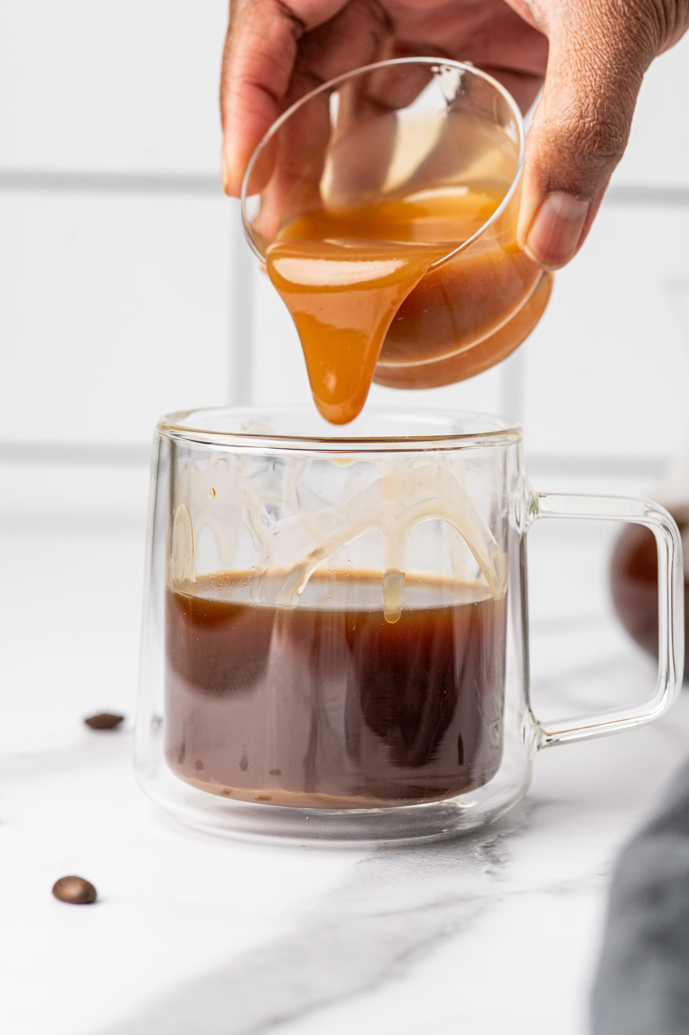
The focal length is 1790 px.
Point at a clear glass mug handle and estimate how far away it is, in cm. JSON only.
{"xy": [664, 609], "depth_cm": 40.5}
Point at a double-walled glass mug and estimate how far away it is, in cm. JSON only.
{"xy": [351, 624], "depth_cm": 38.0}
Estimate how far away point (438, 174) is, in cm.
46.7
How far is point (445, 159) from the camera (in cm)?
46.5
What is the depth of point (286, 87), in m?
0.520
